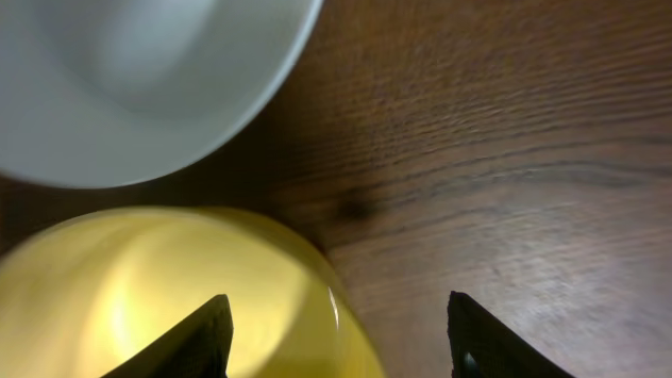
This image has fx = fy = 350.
pixel 406,86 depth:
11.8 cm
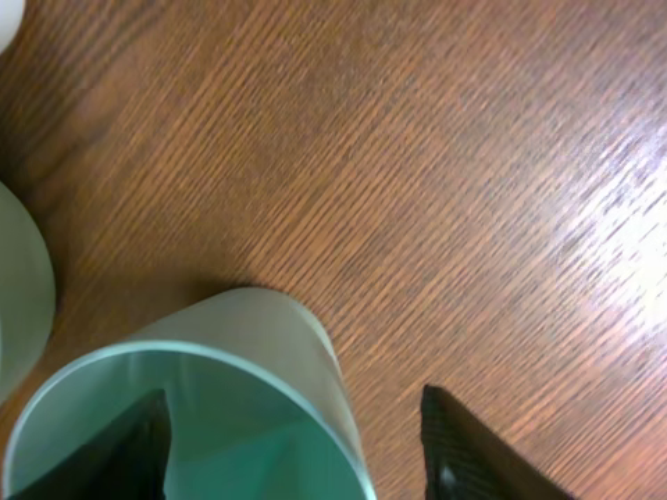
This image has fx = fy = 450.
pixel 200,221 depth:
15.9 cm
